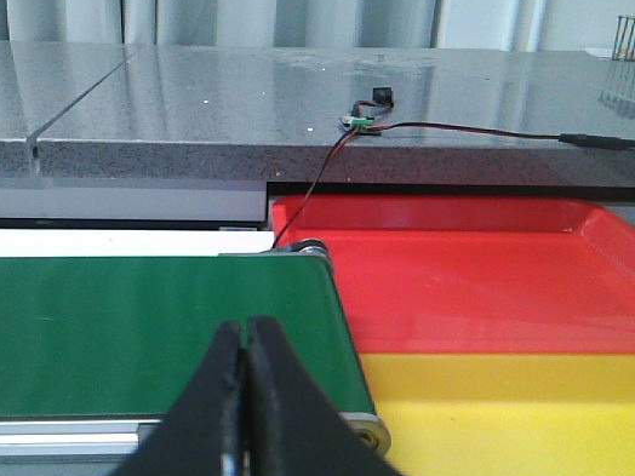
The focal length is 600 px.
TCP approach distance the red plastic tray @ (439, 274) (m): 0.370
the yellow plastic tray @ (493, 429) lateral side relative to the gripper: right
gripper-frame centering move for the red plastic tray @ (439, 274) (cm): 16.4 to the right, 17.0 down
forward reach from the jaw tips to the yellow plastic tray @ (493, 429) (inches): 7.5
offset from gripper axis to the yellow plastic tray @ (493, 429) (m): 0.143 to the right, 0.179 down
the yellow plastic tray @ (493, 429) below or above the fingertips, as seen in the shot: below
